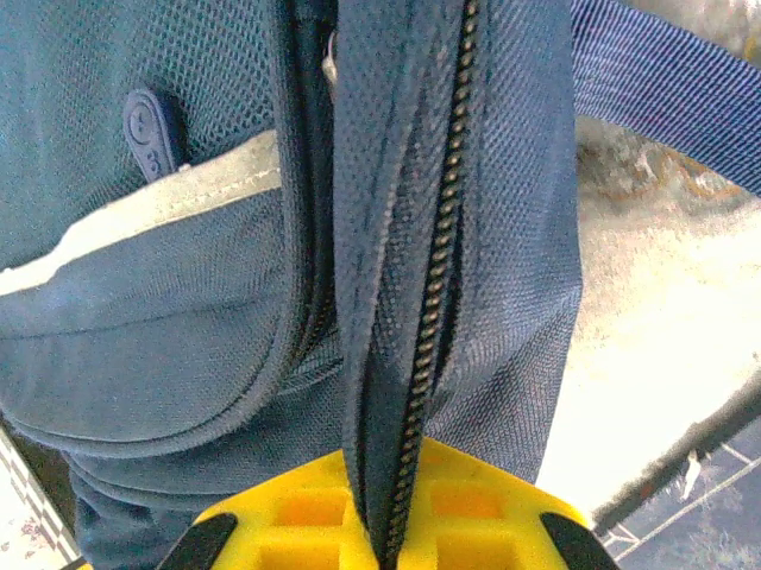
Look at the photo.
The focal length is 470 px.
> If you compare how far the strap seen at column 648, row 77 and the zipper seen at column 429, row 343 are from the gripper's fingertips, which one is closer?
zipper
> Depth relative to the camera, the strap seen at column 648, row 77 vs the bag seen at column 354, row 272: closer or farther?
farther
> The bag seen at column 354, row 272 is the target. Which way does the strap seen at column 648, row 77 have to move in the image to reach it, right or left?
left
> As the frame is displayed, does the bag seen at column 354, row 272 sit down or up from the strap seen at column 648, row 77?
down
